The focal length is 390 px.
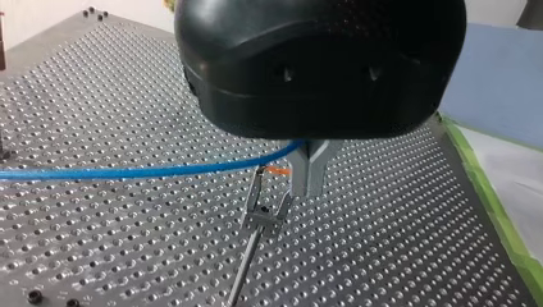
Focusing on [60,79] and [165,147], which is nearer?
[165,147]

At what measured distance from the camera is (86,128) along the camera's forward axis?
0.51m

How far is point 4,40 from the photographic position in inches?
25.26

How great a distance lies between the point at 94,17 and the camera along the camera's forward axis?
0.81 metres

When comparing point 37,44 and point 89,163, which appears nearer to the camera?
point 89,163

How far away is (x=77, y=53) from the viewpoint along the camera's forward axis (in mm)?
669

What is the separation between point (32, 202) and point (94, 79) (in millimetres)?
285

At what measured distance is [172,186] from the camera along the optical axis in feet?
1.53

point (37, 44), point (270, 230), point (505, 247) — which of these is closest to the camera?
point (270, 230)

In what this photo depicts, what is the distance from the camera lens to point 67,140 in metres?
0.48

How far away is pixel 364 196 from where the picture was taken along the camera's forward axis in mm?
567

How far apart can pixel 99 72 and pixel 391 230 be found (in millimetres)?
514

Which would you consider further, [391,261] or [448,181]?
[448,181]

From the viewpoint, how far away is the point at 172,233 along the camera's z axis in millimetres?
410

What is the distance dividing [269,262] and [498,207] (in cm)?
45.0

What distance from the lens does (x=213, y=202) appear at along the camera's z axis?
46.5cm

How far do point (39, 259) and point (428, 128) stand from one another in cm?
75.3

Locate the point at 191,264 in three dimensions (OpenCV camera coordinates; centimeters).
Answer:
(-8.2, 10.1, 38.5)

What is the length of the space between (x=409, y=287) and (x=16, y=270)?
0.39 metres

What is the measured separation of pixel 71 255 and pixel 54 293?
4.1 cm

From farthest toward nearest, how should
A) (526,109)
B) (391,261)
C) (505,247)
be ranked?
(526,109)
(505,247)
(391,261)

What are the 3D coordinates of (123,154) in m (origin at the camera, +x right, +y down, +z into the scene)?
(-0.190, -0.010, 0.492)

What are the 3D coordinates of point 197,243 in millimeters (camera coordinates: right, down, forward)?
(-80, 85, 408)
